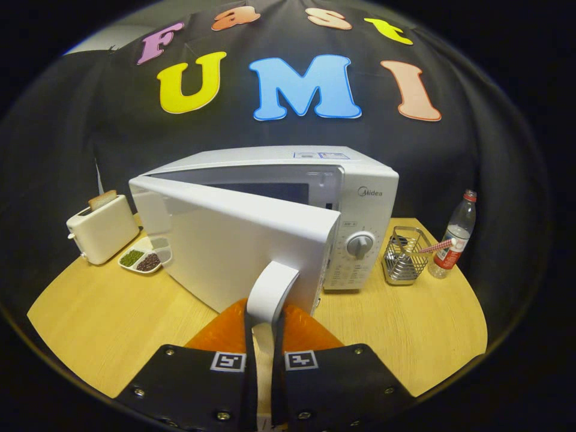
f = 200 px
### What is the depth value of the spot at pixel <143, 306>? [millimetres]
263 mm.

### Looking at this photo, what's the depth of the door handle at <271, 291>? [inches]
4.2 in.

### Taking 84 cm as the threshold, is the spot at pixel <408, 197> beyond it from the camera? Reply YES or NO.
NO.

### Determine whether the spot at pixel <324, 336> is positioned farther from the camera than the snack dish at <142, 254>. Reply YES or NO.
NO.

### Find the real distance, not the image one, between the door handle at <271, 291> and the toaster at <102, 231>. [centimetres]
55.8 cm.

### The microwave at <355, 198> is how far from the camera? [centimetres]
21.5 cm.

